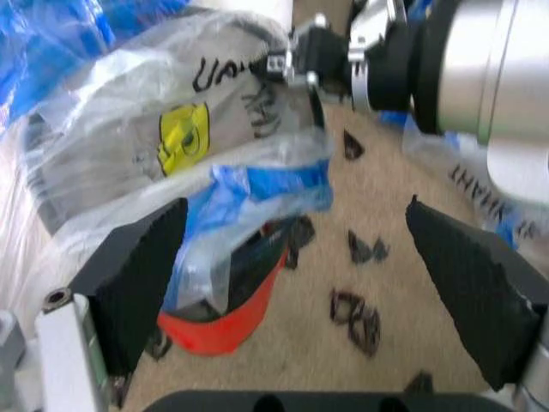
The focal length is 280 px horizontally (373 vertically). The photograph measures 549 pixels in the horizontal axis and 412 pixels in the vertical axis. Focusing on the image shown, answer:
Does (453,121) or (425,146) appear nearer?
(453,121)

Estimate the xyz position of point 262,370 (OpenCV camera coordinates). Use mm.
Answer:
(-17, 206, 467)

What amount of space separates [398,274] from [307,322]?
192 millimetres

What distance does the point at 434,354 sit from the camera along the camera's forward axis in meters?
0.47

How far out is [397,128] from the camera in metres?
0.69

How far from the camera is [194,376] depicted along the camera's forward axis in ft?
1.52

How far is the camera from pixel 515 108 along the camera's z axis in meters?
0.16

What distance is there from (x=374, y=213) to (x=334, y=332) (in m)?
0.21

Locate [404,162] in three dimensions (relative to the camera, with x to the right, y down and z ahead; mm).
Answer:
(308, -78, 646)

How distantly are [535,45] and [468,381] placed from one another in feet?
1.51

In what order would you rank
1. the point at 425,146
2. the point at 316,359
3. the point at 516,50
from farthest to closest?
the point at 425,146 > the point at 316,359 > the point at 516,50

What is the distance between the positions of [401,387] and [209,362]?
321mm

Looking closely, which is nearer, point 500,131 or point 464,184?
point 500,131

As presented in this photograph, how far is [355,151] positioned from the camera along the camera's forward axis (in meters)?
0.66

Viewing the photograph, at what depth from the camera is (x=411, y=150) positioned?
0.64m

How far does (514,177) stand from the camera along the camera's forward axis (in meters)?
0.17

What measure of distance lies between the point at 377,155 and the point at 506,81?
509mm

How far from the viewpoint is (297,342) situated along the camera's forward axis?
0.48 m

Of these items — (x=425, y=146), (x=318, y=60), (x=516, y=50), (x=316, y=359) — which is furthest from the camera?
(x=425, y=146)

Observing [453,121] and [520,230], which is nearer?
[453,121]

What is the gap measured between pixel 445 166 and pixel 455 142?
44mm

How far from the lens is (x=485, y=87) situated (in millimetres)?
168

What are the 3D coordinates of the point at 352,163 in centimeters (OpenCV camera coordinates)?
(18.8, -7.6, 64.8)
